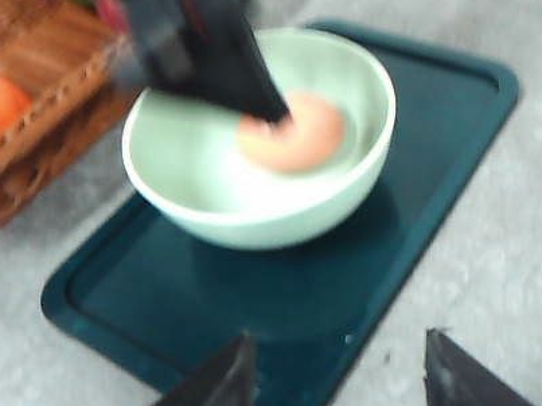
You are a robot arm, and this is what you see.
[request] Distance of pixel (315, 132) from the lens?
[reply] The camera is 31.9 centimetres from pixel (315, 132).
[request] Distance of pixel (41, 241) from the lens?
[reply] The camera is 36.5 centimetres from pixel (41, 241).
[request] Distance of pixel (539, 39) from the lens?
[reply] The camera is 38.3 centimetres from pixel (539, 39).
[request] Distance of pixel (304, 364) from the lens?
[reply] The camera is 27.6 centimetres from pixel (304, 364).
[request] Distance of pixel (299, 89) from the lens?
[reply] The camera is 34.6 centimetres from pixel (299, 89).
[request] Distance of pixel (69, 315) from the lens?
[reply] The camera is 32.0 centimetres from pixel (69, 315).
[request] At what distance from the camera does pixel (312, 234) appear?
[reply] It's about 28.9 centimetres away.
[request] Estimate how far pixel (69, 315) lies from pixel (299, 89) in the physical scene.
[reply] About 17.0 centimetres apart.
